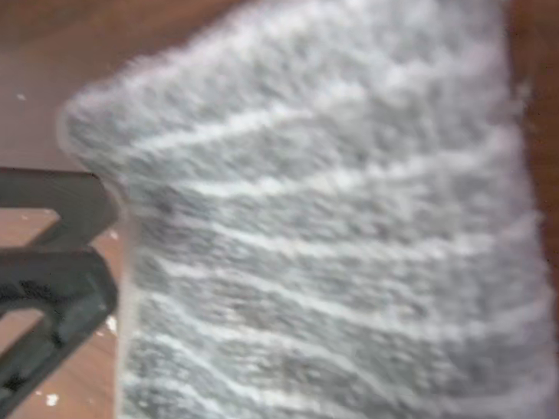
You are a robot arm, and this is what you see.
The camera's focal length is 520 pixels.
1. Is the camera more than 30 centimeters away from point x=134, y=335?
No.
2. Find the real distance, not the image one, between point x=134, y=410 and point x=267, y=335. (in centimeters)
Approx. 5.6 centimeters.
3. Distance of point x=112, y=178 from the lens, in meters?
Approx. 0.137 meters.
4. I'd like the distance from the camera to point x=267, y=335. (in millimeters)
Approx. 117 millimeters.
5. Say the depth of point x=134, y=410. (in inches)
Approx. 5.7 inches.
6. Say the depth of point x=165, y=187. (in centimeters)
Approx. 12.5 centimeters.
